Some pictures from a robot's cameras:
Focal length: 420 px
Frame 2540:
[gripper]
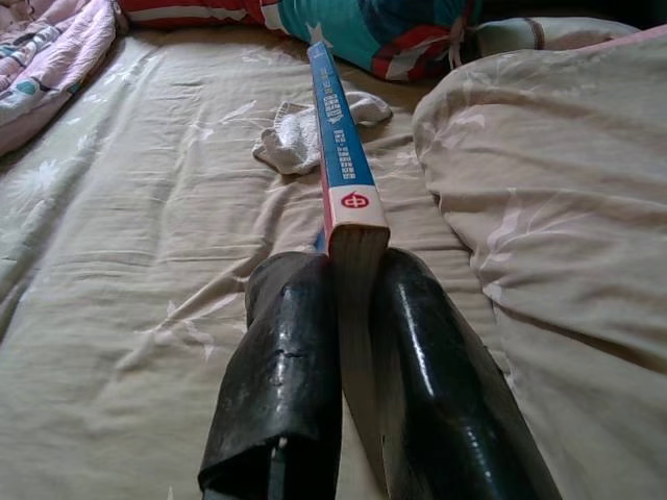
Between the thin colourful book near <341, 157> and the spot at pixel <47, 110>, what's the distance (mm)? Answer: 822
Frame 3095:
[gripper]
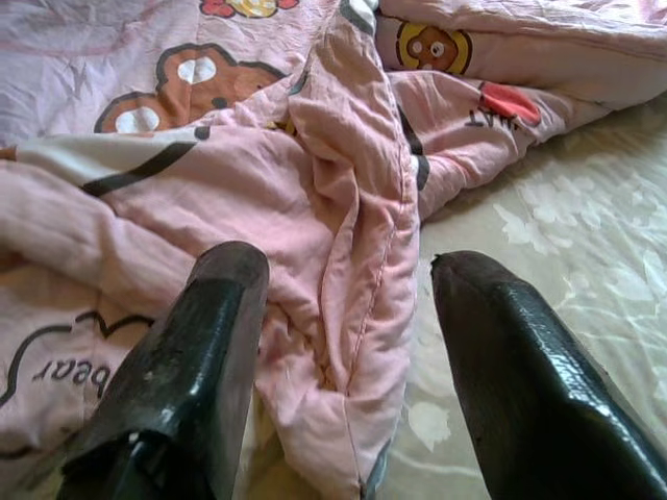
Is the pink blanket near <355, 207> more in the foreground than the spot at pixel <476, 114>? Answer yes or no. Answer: Yes.
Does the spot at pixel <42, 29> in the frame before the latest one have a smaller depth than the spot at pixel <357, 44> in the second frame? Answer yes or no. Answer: No.
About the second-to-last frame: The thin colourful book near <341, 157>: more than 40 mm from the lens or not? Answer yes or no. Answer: Yes.
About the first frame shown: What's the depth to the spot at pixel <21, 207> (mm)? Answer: 581
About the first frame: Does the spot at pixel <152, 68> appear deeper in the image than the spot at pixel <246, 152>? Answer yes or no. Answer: Yes.
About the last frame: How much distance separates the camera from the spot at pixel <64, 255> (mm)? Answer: 237
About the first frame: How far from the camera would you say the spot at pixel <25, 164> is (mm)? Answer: 651
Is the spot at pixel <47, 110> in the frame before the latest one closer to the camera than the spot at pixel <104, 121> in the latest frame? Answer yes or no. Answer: No.
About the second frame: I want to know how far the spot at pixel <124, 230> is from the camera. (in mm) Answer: 245
